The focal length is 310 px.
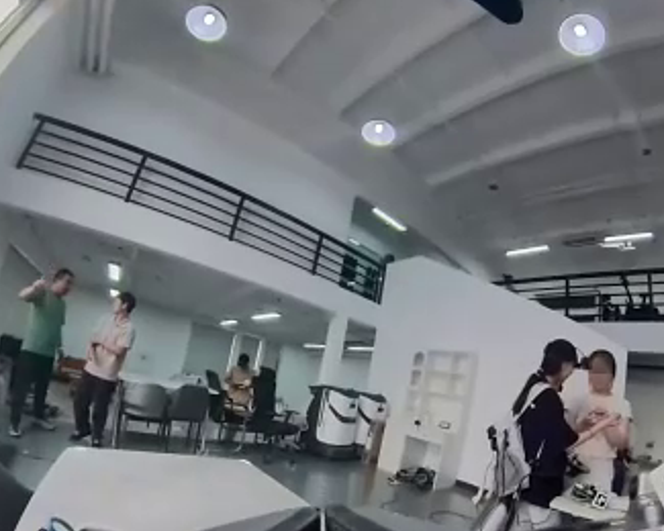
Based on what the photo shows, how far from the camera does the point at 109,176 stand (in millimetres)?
3533

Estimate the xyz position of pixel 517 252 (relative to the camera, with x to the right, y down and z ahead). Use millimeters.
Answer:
(4831, -532, 7634)

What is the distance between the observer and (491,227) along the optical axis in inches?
296.81

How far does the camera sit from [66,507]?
14.02 inches

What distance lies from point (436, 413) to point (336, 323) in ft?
6.919

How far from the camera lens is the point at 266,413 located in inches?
131.24

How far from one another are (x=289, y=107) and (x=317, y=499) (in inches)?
227.98

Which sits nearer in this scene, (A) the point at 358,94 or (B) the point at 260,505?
(B) the point at 260,505

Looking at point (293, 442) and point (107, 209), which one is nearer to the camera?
point (107, 209)

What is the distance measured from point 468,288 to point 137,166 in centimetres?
476.3

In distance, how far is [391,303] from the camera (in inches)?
206.65

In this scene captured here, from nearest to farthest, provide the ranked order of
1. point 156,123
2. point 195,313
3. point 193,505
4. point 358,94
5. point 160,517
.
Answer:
point 160,517 < point 193,505 < point 156,123 < point 358,94 < point 195,313

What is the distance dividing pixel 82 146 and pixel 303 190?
10.822 feet

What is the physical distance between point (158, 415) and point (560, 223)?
28.288 feet

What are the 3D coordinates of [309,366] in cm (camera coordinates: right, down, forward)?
(-58.4, 262.9, 774.2)

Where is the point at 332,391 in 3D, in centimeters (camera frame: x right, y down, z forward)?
(1.1, 170.9, 397.1)

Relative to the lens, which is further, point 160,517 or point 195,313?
point 195,313

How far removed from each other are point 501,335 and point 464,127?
3892mm

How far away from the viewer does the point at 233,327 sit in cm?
696.3

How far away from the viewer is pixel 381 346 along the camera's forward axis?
5.025 metres

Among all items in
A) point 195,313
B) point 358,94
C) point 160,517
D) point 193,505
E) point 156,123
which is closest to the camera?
point 160,517

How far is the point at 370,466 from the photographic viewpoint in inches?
139.65

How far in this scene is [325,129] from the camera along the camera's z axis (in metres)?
5.722
